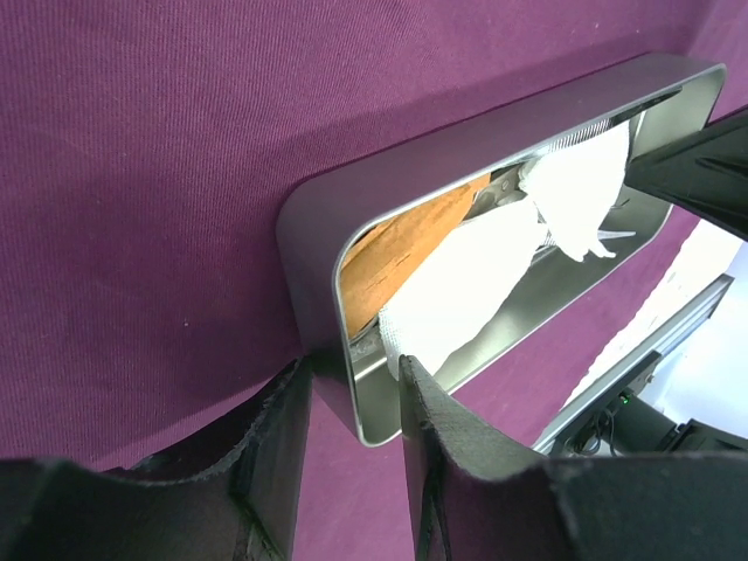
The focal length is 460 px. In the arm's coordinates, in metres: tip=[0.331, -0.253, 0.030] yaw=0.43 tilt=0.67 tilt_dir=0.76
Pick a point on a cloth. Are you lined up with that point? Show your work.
Cloth: at (450, 297)
Going straight down, the gripper lands at: (346, 349)
Offset right in the image ≈ 0.036 m
Offset up in the image ≈ 0.012 m
Image right, in the arm's axes = (cos(yaw), sin(yaw)) = (cos(0.43), sin(0.43)) = (0.909, 0.417)
Image up, in the arm's axes = (-sin(yaw), cos(yaw)) = (-0.417, 0.909)
Move = offset right × image right + offset up × image up = 0.036 × (0.909, 0.417) + 0.012 × (-0.417, 0.909) = (0.028, 0.026) m
Goal = tip + move = (0.331, -0.253) + (0.028, 0.026) = (0.359, -0.227) m
Length of the move = √(0.028² + 0.026²) = 0.038 m
Lined up (within 0.02 m)? 0.038 ≥ 0.02, so no
